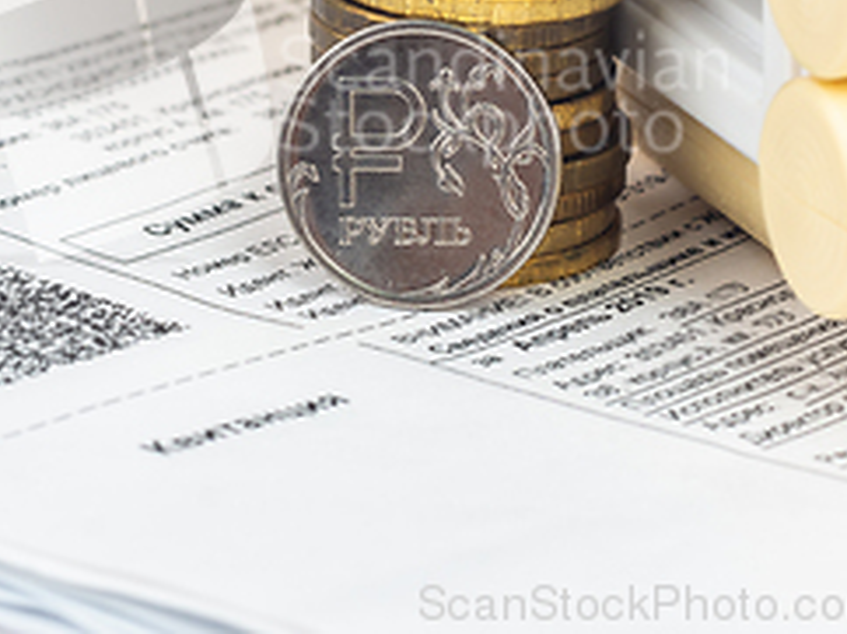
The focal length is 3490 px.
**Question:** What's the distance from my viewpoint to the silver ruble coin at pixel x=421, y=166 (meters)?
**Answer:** Approx. 0.251 m.

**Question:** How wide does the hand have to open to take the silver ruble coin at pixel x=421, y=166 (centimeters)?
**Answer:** Approx. 2.1 cm.

